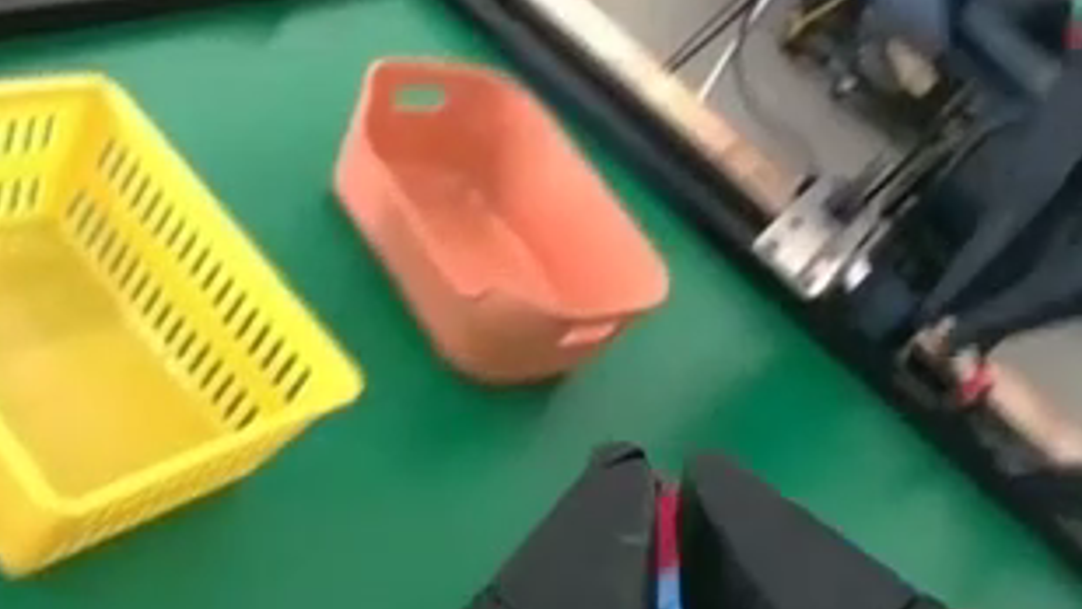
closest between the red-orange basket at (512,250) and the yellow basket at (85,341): the yellow basket
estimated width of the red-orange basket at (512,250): 16.6 centimeters
